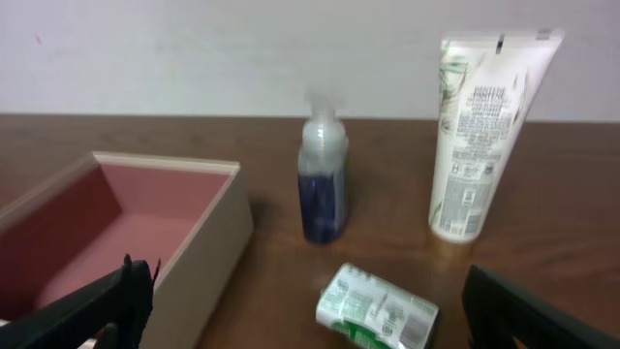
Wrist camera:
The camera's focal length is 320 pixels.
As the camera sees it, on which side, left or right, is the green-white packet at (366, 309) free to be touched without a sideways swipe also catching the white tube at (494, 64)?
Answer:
left
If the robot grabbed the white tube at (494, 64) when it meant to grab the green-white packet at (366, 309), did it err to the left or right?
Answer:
right
